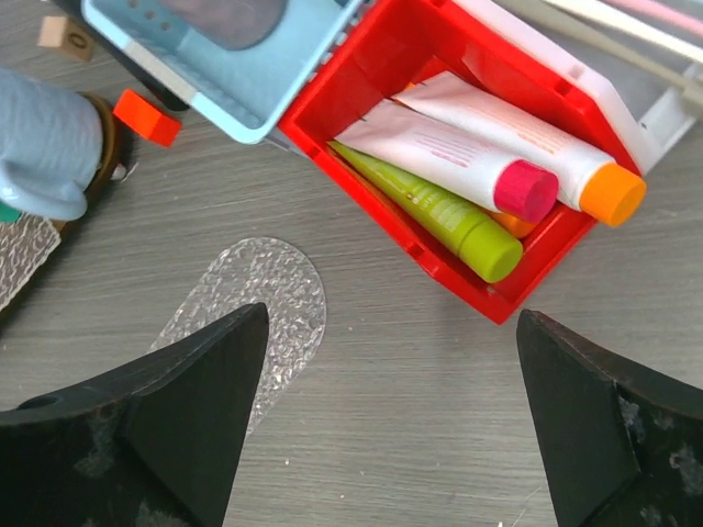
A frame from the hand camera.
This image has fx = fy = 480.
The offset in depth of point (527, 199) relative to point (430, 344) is -10.9 centimeters.
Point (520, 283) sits 26.9 centimeters from the camera.
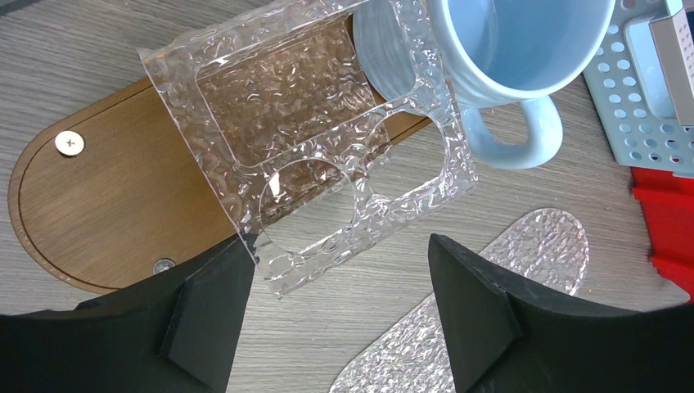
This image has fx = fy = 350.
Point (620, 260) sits 36.4 centimeters from the camera.
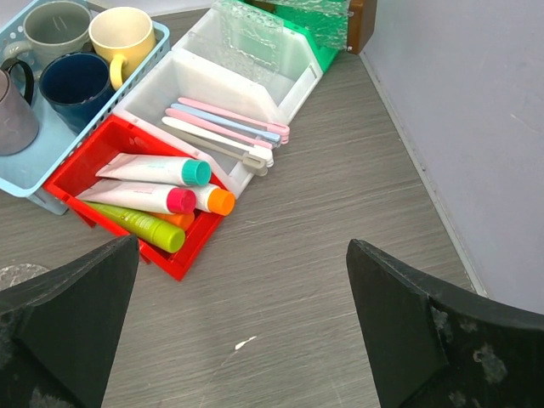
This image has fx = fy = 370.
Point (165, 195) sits 37.8 centimeters from the camera.
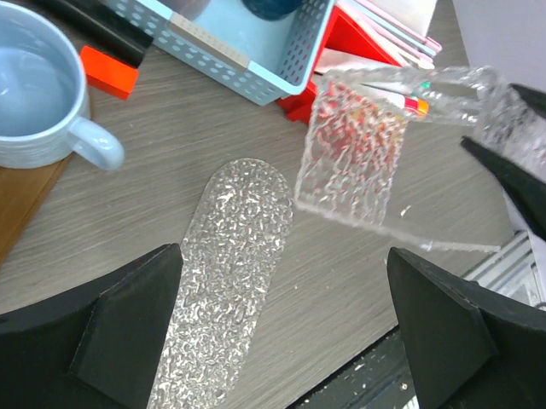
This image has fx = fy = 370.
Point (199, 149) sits 41.6 centimeters from the camera.
